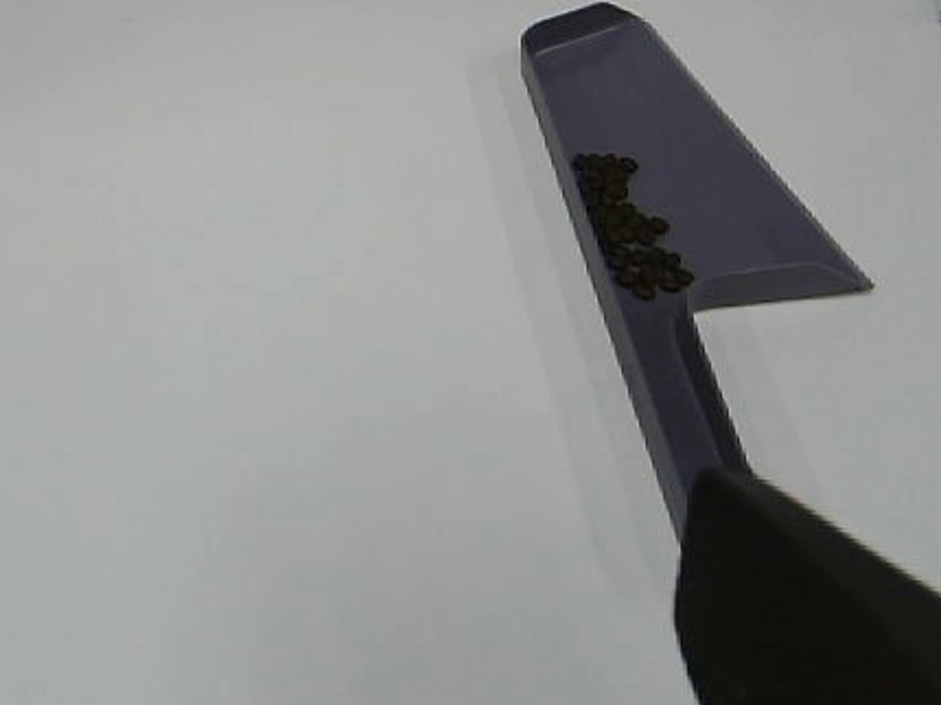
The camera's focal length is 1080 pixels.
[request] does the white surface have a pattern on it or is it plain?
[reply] plain, no pattern
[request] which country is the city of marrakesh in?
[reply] marrakesh is in morocco.
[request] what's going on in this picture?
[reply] a dark purplish-grey scoop holding a small pile of dark brown beans is on a plain white surface, with a black gripper finger at the bottom right.
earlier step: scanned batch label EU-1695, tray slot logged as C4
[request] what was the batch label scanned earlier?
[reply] EU-1695
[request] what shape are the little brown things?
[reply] small ovals
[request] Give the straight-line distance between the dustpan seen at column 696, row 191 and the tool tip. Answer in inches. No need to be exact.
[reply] Around 17 in, I'd say.
